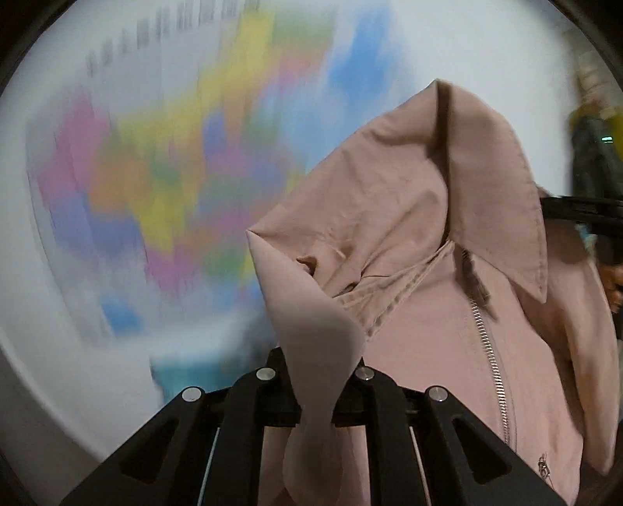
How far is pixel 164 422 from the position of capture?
4.9 centimetres

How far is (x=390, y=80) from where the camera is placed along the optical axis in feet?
1.030

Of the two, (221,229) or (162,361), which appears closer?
(221,229)

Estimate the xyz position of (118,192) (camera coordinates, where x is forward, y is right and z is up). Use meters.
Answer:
(0.305, -0.339, 0.134)

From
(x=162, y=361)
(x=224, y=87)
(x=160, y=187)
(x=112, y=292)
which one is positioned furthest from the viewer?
(x=162, y=361)

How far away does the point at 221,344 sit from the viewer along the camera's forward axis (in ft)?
1.490

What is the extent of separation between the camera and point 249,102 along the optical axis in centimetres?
30.0

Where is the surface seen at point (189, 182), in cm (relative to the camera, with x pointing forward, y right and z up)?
(33.1, -19.7, 13.8)

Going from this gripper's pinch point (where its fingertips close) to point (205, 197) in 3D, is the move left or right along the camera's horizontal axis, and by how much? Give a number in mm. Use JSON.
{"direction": "left", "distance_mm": 171}

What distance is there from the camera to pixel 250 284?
41.4 centimetres

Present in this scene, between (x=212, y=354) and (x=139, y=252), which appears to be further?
(x=212, y=354)

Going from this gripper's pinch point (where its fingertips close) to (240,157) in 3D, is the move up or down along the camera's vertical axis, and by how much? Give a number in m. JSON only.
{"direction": "up", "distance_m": 0.208}

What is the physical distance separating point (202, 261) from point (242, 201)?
0.407 ft

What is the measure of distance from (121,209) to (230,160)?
0.720 feet

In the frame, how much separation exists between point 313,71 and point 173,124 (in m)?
0.241

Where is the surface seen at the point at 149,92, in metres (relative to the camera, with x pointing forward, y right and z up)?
(0.251, -0.273, 0.297)

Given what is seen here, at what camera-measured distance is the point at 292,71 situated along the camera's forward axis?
0.948 ft

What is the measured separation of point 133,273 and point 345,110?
47.3 centimetres

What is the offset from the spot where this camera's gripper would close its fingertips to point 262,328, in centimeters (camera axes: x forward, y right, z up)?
(32.4, -9.7, -8.1)

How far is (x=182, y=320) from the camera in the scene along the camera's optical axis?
419 millimetres

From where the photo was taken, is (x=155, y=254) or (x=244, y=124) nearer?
(x=244, y=124)

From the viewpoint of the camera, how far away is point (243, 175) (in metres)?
0.345

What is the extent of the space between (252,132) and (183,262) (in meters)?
0.245

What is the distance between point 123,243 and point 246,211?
24.5cm

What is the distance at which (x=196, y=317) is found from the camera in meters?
0.421

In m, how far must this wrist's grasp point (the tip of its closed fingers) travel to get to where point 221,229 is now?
0.299

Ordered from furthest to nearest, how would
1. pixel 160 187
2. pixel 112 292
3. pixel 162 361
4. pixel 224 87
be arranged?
1. pixel 162 361
2. pixel 112 292
3. pixel 160 187
4. pixel 224 87
